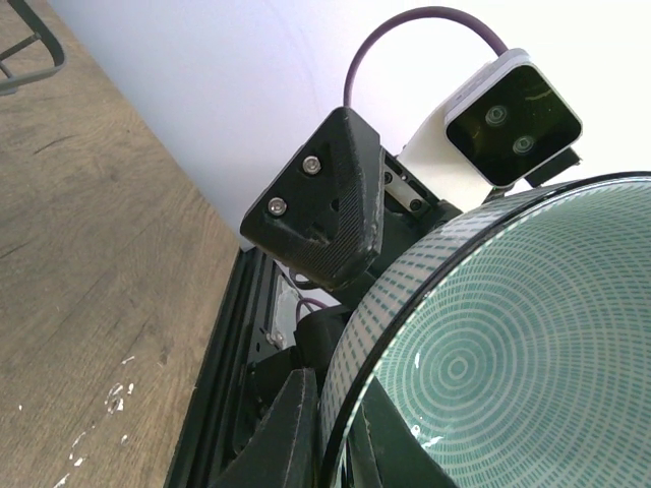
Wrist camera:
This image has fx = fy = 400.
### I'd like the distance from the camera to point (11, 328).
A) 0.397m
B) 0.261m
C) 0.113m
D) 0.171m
B

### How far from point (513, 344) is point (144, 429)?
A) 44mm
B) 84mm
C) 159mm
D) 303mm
D

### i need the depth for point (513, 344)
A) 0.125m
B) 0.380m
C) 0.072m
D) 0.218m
A

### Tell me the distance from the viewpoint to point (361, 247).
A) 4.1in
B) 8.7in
A

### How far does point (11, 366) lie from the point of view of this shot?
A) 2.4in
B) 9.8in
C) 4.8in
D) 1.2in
B

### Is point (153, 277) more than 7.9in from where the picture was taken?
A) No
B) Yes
B

